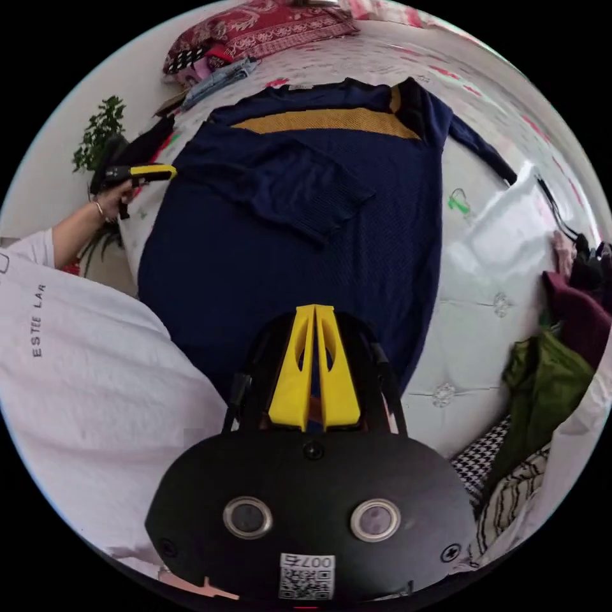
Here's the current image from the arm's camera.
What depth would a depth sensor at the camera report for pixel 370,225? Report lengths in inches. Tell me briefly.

I'd estimate 7.8 in.

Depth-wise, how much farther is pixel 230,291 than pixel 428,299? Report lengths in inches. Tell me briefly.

Around 2.6 in deeper.

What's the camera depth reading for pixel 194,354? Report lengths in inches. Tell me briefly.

Its depth is about 10.2 in.

